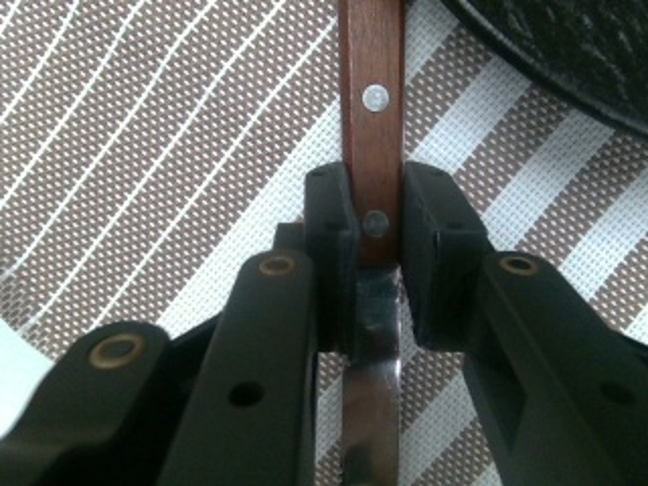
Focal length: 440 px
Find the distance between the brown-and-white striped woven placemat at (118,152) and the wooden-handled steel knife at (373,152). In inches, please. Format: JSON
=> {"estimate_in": 2.5}
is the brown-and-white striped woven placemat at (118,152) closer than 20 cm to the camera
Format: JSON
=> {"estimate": true}
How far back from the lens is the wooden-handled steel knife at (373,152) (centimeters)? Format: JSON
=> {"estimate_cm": 9.4}
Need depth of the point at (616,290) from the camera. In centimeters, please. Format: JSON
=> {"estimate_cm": 10.3}
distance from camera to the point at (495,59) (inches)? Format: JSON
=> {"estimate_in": 4.0}
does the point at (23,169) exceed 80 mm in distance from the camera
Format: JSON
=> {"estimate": true}
